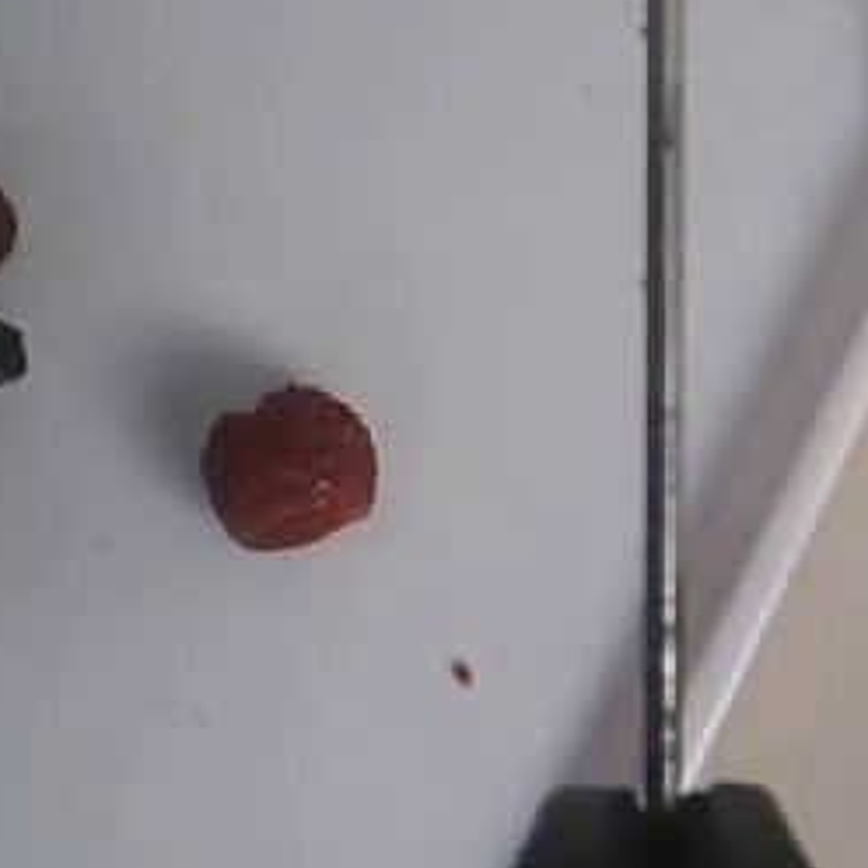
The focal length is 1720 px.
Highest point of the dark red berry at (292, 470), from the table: 2 cm
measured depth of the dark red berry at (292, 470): 25 cm
